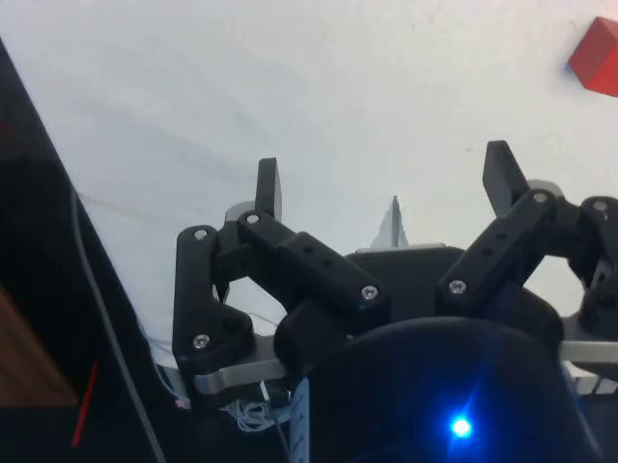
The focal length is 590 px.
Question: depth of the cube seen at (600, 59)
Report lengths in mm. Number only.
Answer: 527

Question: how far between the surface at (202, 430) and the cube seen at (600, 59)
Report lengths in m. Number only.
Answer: 0.922

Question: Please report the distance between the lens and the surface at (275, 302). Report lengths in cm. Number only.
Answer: 85.6

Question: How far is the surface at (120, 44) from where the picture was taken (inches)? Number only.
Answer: 22.2

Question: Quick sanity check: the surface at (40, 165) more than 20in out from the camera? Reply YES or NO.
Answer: YES

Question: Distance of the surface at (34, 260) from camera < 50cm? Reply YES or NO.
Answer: NO

